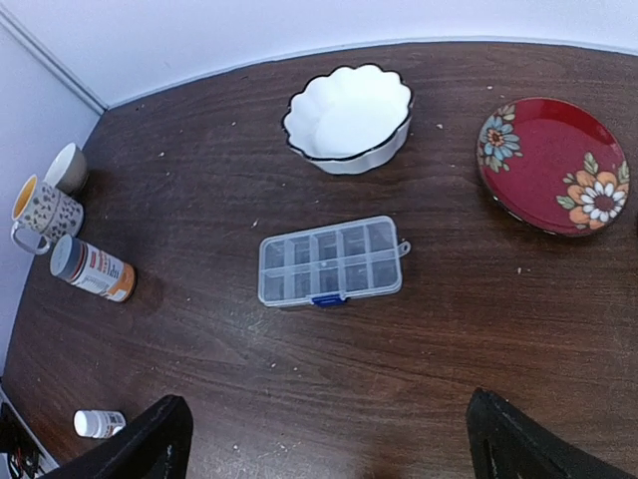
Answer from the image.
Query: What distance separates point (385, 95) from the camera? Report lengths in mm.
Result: 343 millimeters
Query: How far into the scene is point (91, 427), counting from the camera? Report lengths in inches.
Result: 10.5 inches
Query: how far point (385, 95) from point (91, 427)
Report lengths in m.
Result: 0.488 meters
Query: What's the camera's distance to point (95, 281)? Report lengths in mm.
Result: 334 millimeters
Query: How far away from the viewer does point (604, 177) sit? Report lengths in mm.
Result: 240 millimeters
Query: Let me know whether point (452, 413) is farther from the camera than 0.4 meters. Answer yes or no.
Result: No
